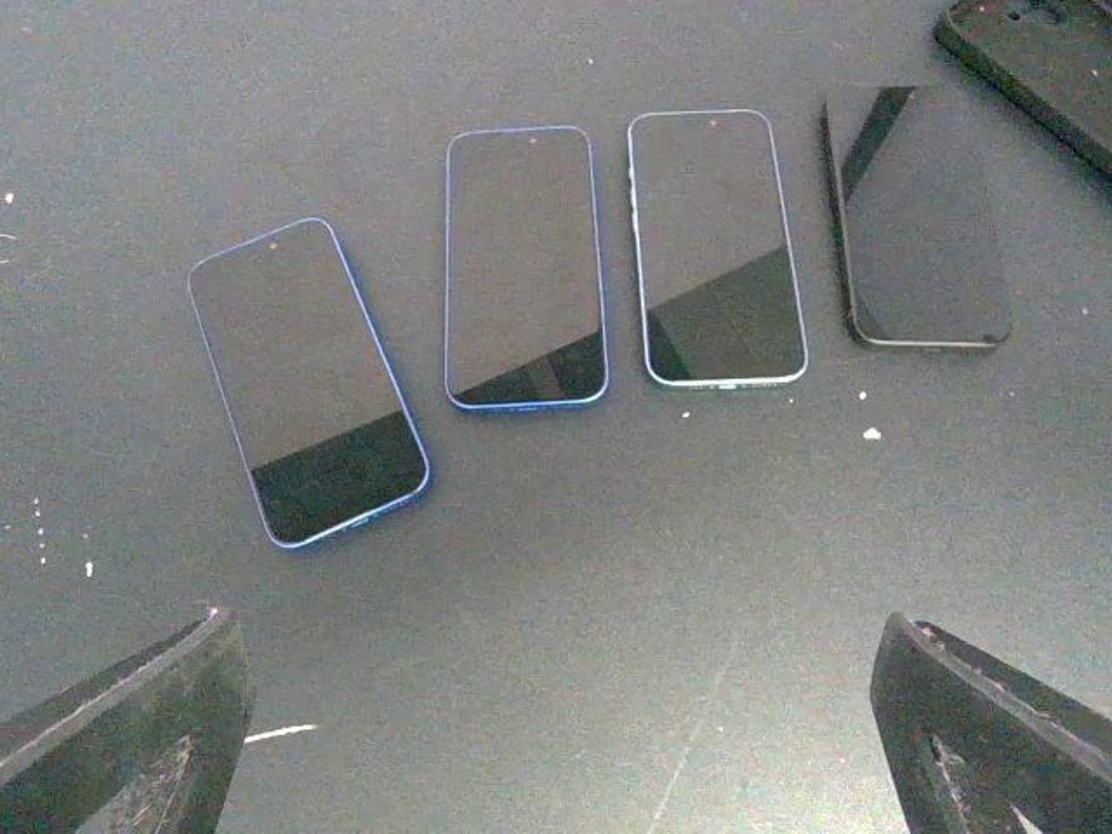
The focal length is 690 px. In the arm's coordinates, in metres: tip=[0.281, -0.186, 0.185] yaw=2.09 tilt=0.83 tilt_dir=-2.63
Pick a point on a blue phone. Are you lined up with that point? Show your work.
Blue phone: at (334, 456)
Where the gripper would land if lowered straight down: (560, 684)
Offset right in the image ≈ -0.096 m
Offset up in the image ≈ 0.090 m
Image right, in the arm's axes = (cos(yaw), sin(yaw)) = (cos(2.09), sin(2.09)) = (-0.496, 0.868)
Image up, in the arm's axes = (-sin(yaw), cos(yaw)) = (-0.868, -0.496)
Move = offset right × image right + offset up × image up = -0.096 × (-0.496, 0.868) + 0.090 × (-0.868, -0.496) = (-0.031, -0.128) m
Target = tip + move = (0.281, -0.186) + (-0.031, -0.128) = (0.250, -0.314) m
Length of the move = √((-0.031)² + (-0.128)²) = 0.132 m
Lined up (within 0.02 m)? 0.132 ≥ 0.02, so no
